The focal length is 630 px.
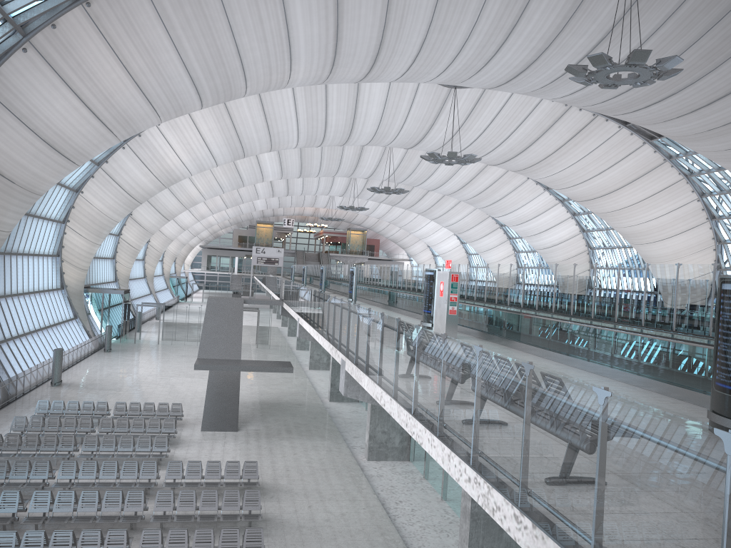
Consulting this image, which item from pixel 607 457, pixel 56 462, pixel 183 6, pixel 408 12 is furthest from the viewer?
pixel 408 12

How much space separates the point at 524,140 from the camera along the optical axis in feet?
154

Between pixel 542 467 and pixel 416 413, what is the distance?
308 cm

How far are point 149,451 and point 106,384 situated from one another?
45.3 ft

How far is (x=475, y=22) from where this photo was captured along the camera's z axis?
26793mm

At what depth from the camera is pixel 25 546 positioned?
12.8m

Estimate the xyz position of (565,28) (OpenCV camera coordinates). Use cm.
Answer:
(866, -1060, 2736)

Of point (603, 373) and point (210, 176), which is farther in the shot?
point (210, 176)

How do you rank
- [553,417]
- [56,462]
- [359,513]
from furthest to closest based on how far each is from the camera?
[56,462], [359,513], [553,417]

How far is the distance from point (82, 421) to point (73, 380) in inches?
477

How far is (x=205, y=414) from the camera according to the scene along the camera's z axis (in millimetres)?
25917

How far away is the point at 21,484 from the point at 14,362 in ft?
53.4

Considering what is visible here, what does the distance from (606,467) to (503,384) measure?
146 cm

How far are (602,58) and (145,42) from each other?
16.4 metres

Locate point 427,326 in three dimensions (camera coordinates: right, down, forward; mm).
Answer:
(1844, 1567, 18908)

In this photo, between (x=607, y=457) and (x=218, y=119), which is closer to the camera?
(x=607, y=457)

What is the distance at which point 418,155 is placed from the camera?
205 feet

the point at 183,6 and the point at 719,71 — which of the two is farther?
the point at 719,71

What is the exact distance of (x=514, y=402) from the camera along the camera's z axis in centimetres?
476

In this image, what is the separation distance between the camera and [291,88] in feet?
133

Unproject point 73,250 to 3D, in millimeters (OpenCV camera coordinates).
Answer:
(-19915, -1581, 43129)

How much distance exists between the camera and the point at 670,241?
51.6 m

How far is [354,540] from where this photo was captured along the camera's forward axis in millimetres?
15622
